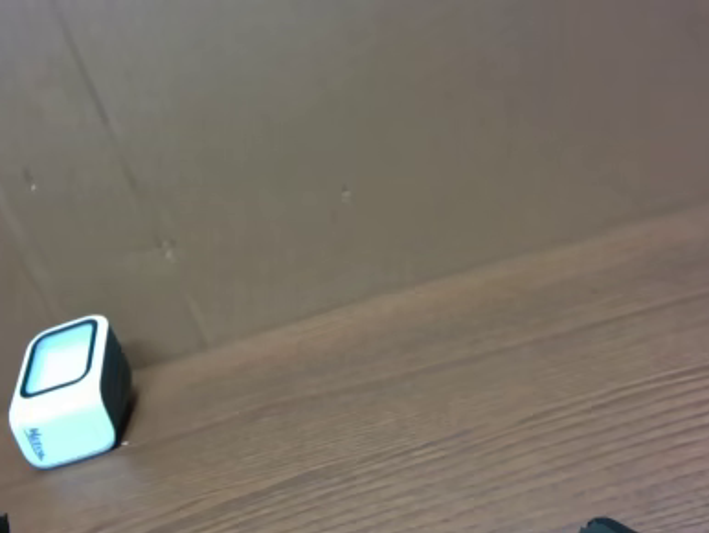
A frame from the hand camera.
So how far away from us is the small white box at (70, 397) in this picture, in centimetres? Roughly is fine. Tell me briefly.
It's roughly 51 centimetres from the lens.

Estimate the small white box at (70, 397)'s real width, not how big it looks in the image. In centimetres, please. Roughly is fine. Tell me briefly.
Around 11 centimetres, I'd say.

